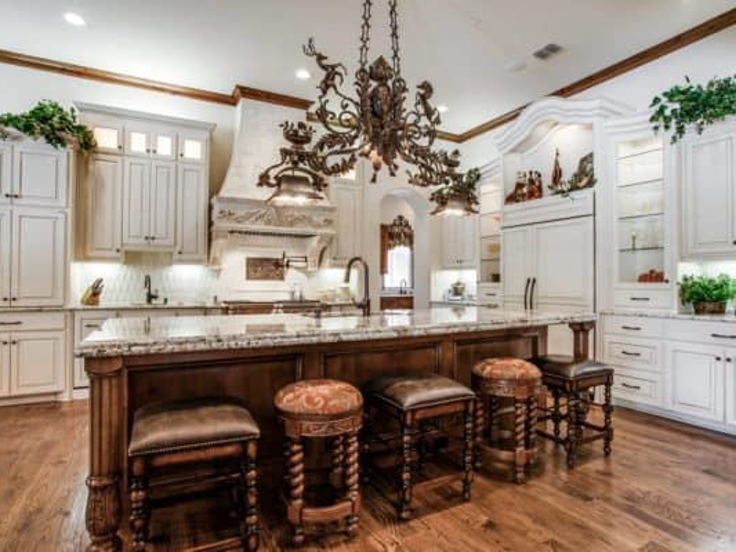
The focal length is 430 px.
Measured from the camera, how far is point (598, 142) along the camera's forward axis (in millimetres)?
4348

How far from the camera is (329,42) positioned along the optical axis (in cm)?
435

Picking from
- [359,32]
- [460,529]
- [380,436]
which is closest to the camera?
[460,529]

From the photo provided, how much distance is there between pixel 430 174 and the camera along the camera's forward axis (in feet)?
9.95

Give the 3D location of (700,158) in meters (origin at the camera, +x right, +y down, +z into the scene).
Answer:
(2.92, -1.04, 3.79)

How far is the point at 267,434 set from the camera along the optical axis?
2356 millimetres

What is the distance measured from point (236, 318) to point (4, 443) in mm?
2144

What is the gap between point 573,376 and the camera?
2.85 m

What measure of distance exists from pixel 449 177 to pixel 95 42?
12.7ft

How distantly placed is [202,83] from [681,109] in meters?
5.02

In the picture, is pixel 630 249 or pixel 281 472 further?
pixel 630 249

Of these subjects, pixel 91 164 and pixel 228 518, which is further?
pixel 91 164

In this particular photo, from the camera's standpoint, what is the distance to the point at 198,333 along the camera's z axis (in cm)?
201

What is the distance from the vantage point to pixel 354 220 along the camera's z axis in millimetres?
5937

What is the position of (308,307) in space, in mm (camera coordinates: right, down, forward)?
(-723, 379, 5231)

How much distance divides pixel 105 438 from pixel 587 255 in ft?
14.2

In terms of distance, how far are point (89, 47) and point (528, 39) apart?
175 inches

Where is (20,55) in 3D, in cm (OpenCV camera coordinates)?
(-369, -233, 454)

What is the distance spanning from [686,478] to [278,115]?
531cm

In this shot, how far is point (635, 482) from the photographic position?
2.58 meters

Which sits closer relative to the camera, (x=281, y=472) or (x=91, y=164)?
(x=281, y=472)

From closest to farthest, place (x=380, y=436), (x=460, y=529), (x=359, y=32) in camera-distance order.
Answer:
(x=460, y=529) < (x=380, y=436) < (x=359, y=32)

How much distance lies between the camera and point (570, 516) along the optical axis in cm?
221
